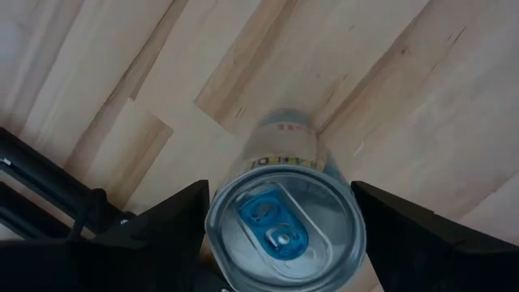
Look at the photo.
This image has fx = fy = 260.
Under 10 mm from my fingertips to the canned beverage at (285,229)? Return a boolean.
false
